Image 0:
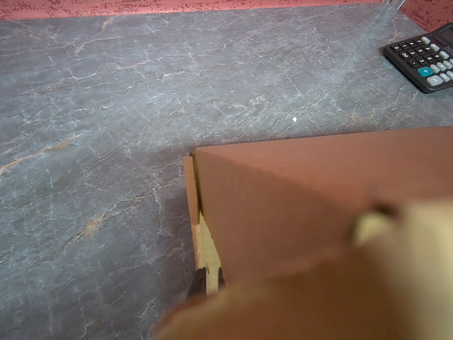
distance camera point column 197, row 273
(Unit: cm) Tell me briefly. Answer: About 8.7 centimeters from the camera.
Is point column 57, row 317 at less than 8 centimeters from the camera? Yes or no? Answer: No
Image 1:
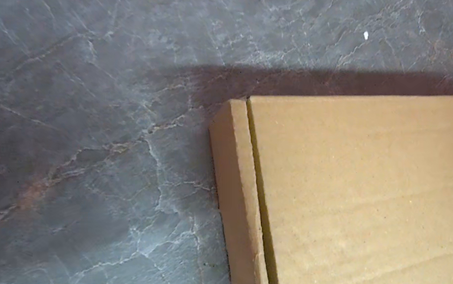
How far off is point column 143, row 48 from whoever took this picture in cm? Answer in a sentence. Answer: It's 21.9 centimeters away.
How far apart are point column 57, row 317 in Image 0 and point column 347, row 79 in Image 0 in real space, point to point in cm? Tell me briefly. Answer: approx 47.0 centimeters
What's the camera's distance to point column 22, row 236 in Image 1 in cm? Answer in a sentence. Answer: It's roughly 17.7 centimeters from the lens.
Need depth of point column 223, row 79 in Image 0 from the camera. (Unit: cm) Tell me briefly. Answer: 29.4 centimeters, roughly.
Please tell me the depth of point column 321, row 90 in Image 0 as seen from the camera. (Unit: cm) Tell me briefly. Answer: Depth: 32.0 centimeters.
